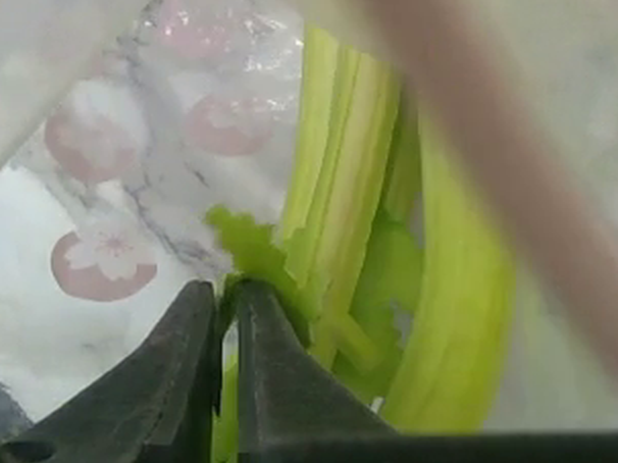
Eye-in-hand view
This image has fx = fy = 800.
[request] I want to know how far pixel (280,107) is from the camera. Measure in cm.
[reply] Roughly 24.6 cm.
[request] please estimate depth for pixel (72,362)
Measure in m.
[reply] Roughly 0.283 m from the viewpoint.
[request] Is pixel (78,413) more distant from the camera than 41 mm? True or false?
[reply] True.
